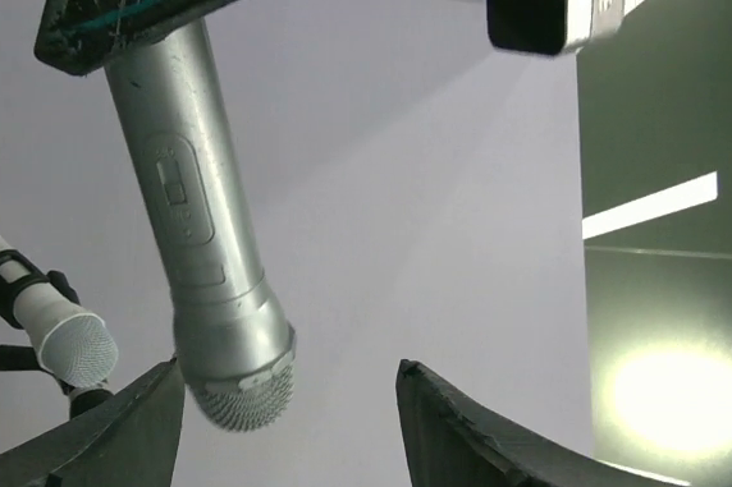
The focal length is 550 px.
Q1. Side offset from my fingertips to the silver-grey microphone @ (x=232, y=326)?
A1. Left: 2.1 cm

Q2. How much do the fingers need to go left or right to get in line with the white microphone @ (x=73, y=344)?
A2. Left: 14.3 cm

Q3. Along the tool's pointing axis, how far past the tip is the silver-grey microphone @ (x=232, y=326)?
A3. Approximately 3.7 cm

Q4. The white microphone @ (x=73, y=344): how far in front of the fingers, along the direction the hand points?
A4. Approximately 12.8 cm

